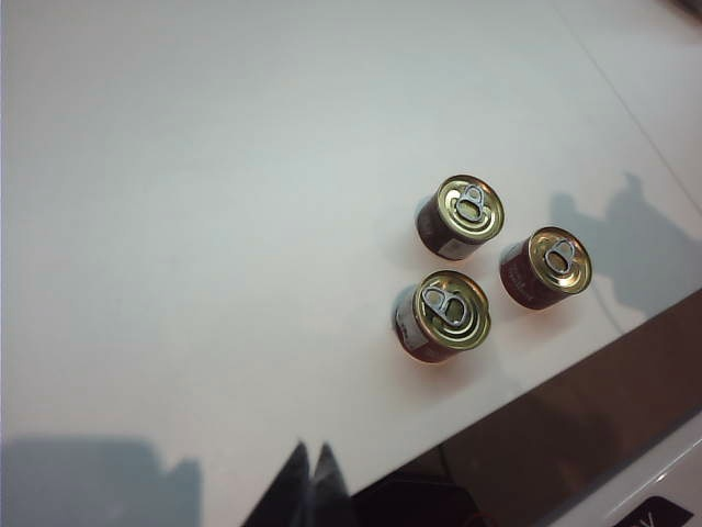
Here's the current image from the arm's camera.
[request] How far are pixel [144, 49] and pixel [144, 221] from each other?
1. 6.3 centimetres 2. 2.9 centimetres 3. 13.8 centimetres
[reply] 3
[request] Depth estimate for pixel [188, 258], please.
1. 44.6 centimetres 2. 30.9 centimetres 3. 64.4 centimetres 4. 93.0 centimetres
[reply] 2
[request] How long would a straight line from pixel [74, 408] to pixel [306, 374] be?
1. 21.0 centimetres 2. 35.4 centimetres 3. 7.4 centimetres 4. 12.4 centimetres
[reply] 4
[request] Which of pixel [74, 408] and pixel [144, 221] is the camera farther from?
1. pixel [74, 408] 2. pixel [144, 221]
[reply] 2
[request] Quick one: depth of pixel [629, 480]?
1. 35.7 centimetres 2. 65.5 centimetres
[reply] 1
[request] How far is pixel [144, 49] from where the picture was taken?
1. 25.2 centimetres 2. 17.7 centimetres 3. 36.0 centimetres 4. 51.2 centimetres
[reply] 3
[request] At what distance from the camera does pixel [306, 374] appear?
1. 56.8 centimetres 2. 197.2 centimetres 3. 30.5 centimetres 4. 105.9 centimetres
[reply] 3
